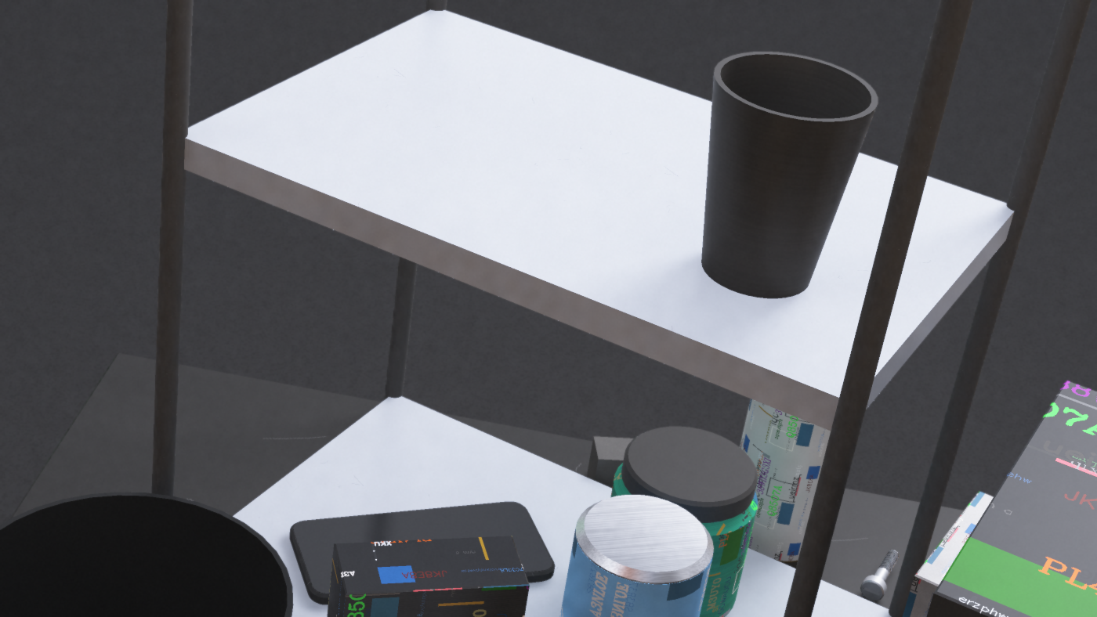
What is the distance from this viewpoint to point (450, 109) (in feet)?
3.300

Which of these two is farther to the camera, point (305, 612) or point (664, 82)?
point (664, 82)

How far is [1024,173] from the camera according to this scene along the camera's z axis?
979mm

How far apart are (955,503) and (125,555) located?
1.874m

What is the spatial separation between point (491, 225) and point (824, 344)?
0.560ft

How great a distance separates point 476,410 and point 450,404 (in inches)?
1.56

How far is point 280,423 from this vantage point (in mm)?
1252

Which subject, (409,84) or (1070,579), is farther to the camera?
(409,84)

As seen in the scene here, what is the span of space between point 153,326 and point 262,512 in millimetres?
1744

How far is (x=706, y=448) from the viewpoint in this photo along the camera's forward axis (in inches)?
42.98

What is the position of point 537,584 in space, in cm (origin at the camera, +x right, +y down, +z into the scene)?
(-0.7, 16.4, 111.4)

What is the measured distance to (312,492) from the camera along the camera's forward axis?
3.811ft

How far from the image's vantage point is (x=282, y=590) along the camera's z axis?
972mm

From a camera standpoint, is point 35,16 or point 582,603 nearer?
point 582,603

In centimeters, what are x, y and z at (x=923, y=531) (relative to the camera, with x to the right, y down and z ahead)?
(22.0, 13.1, 109.7)

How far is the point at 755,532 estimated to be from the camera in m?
1.181

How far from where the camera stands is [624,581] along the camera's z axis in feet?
3.152
